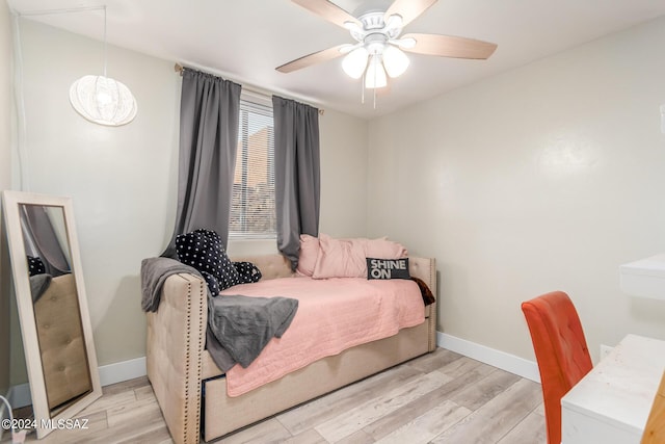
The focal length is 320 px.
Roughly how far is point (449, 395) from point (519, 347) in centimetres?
79

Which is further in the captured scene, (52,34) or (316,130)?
(316,130)

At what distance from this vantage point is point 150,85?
2453 mm

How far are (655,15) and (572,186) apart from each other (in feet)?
3.51

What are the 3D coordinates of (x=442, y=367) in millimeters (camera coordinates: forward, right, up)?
(2625, 900, -1194)

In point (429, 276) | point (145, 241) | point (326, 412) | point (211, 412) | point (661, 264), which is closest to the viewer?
point (661, 264)

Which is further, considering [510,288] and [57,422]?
[510,288]

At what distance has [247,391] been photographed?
1766 mm

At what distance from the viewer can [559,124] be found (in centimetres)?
233

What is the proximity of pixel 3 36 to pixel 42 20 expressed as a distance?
0.37m

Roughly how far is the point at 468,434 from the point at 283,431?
1.03m

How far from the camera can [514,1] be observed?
1.79 metres

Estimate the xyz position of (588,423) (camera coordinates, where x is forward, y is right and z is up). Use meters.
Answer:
(0.71, 0.57, -0.45)

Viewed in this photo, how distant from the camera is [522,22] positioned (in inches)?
78.1

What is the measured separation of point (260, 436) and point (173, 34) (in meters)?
2.56

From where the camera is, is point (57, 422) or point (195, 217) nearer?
point (57, 422)

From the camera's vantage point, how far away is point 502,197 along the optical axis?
2.65 m

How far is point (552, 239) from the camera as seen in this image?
2369mm

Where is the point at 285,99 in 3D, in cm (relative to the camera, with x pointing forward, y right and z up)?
(313, -46, 120)

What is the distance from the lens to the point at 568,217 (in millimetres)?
2283

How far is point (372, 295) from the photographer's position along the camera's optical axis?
244 centimetres

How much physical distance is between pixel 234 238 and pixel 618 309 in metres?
2.90

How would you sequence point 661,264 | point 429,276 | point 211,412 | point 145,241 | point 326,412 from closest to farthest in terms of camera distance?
point 661,264 < point 211,412 < point 326,412 < point 145,241 < point 429,276
